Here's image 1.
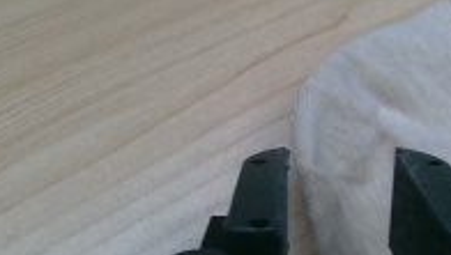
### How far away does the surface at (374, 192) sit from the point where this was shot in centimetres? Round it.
11

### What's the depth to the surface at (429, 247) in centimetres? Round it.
7

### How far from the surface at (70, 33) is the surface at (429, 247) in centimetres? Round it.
14

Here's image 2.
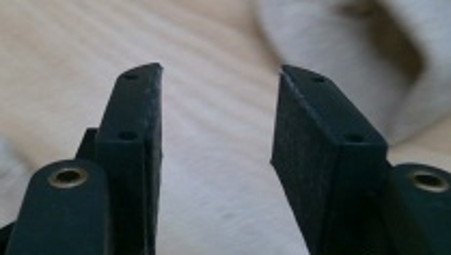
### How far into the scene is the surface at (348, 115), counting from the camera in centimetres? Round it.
8

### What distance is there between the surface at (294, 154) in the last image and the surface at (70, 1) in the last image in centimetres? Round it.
15

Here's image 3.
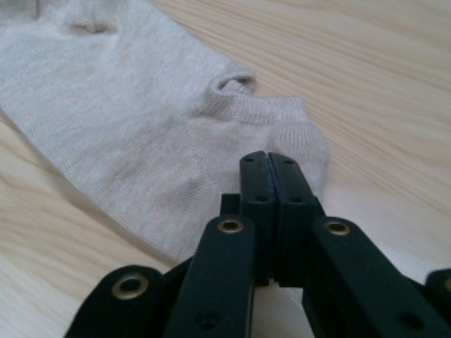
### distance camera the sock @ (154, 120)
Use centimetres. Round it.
12

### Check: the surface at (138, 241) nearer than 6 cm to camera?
no

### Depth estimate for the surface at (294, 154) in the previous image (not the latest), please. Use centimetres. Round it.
9

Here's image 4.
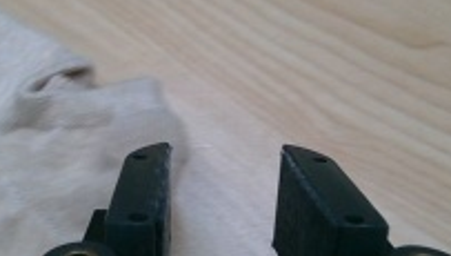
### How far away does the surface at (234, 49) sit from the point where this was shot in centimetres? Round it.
19

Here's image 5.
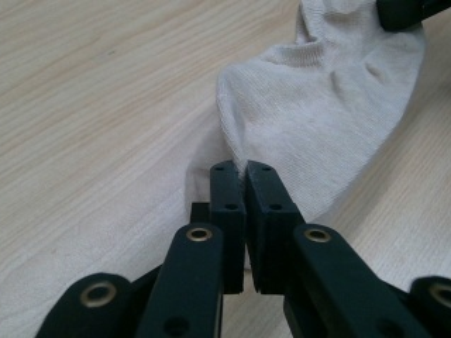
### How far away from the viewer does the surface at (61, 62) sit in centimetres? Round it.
21

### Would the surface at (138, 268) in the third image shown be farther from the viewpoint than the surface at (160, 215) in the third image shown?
no

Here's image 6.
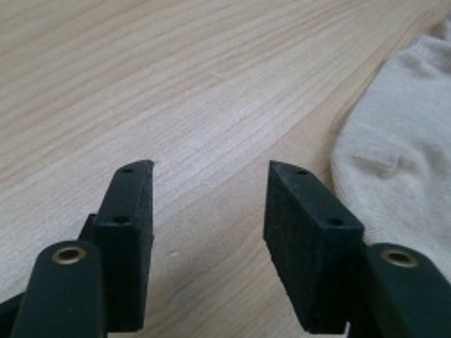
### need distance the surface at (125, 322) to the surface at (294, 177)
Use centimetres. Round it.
5

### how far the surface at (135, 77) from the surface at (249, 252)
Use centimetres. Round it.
9

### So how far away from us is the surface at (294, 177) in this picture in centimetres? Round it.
10

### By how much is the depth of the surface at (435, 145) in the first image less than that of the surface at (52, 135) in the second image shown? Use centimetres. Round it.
4

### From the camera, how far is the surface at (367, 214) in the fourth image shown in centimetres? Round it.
8

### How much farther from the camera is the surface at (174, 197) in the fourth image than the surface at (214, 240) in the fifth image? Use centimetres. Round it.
8

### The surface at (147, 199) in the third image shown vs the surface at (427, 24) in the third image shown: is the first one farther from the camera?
no

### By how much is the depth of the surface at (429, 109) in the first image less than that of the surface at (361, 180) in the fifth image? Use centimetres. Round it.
4

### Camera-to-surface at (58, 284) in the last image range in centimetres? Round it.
6

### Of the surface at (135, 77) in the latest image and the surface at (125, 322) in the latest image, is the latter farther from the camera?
no

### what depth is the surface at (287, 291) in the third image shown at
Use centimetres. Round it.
10

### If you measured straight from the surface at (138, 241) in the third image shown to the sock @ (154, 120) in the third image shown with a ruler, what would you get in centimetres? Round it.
5

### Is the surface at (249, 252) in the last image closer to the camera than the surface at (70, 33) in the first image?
yes

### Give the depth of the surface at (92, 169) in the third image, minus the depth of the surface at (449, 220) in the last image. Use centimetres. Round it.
-5

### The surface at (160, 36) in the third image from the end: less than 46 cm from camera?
yes

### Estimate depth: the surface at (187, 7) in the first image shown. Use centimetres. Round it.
18

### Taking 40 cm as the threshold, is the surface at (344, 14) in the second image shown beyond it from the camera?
no

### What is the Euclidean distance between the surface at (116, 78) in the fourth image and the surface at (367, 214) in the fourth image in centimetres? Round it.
12

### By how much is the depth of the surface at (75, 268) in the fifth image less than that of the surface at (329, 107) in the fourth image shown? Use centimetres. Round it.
4

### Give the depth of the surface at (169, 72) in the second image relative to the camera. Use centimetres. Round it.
19

